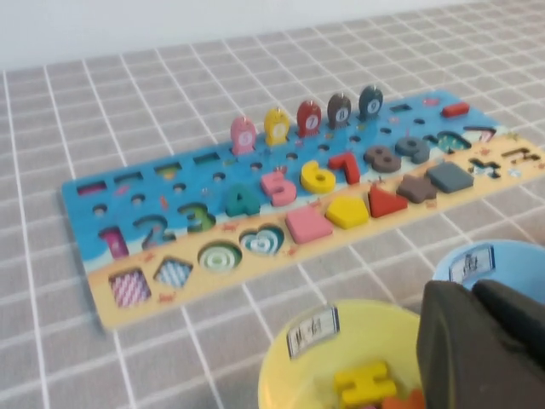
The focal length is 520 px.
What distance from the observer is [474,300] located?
0.343 feet

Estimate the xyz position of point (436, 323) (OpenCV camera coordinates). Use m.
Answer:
(0.032, 0.023, 0.104)

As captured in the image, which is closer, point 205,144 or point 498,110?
point 205,144

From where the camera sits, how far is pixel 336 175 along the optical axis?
1.562 ft

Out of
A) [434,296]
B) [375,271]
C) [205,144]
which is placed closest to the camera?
[434,296]

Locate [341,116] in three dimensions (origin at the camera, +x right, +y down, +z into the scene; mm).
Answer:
(70, -96, 531)

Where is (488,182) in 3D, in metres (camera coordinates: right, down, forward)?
(0.195, -0.025, 0.473)

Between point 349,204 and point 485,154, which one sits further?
point 485,154

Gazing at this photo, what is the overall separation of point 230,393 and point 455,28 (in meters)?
0.632

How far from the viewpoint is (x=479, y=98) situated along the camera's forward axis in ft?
1.947

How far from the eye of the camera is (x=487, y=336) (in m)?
0.090

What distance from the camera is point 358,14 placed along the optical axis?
0.770m

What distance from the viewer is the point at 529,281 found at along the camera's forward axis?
1.168 feet

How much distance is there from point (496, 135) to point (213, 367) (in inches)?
14.86

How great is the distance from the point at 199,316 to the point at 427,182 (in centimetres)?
24.0

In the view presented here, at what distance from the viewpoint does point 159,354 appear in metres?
0.336

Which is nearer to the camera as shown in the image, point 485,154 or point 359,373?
point 359,373

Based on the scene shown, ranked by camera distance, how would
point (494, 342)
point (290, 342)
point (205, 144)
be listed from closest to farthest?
point (494, 342)
point (290, 342)
point (205, 144)

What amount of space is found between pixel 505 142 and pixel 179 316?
36.7 cm

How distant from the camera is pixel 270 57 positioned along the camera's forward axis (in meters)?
0.665

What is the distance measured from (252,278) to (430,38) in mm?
495

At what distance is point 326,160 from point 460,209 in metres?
0.128

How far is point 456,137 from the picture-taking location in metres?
0.530
